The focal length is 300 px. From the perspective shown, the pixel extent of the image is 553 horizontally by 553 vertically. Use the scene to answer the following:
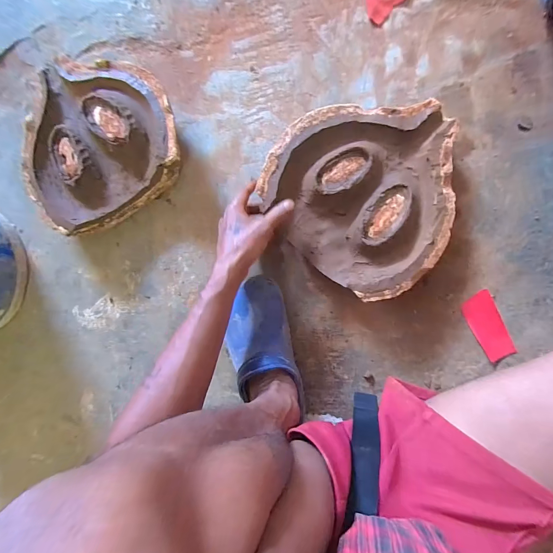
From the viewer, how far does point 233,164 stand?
506mm

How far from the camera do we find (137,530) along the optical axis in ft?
0.333

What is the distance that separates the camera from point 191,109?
20.02 inches

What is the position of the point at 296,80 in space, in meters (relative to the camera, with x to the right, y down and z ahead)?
(0.031, -0.315, 0.485)

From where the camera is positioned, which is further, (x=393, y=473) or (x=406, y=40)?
(x=406, y=40)

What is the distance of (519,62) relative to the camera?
1.446 ft

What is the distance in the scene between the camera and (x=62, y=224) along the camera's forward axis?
0.484 meters

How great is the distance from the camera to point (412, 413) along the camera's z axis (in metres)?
0.408

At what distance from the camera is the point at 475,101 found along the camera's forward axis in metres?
0.452

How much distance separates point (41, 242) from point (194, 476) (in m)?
0.608

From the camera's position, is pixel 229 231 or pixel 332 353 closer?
pixel 229 231

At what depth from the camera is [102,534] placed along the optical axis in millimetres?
96

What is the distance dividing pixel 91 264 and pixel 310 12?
554mm

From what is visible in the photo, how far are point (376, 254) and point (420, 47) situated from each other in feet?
1.045

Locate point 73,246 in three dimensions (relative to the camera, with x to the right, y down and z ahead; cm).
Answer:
(-36.3, -5.4, 54.0)

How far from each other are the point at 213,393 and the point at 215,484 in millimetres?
408

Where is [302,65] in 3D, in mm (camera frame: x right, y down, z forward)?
(41, -336, 482)

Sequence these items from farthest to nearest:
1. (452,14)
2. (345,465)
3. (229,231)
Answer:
(452,14), (229,231), (345,465)

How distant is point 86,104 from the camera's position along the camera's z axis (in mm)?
471

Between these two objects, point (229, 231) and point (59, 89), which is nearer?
point (229, 231)

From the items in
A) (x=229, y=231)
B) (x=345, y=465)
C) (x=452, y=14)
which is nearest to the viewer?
(x=345, y=465)

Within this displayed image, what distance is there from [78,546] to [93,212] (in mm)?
499

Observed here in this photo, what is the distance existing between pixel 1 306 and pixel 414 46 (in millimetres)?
805
